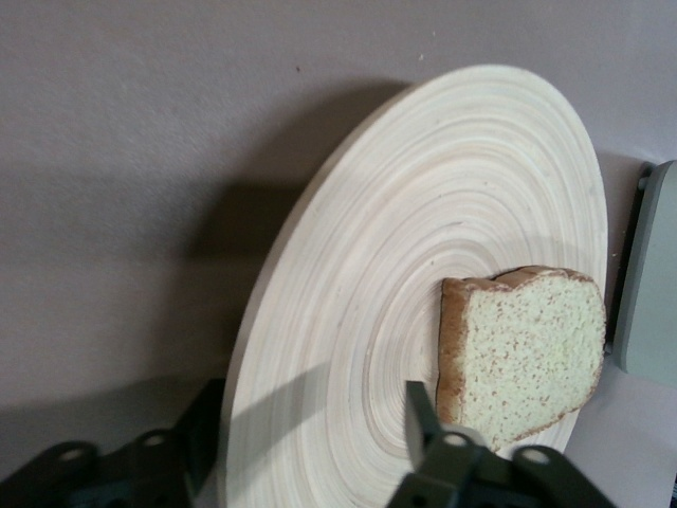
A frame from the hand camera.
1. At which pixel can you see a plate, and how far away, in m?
x=423, y=234, 0.20 m
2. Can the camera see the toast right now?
Yep.
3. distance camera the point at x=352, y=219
0.15 m.
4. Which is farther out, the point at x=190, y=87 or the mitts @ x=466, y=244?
Can't see any mitts.
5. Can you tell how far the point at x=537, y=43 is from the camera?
0.27 m.
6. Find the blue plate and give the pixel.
Can't see any blue plate.
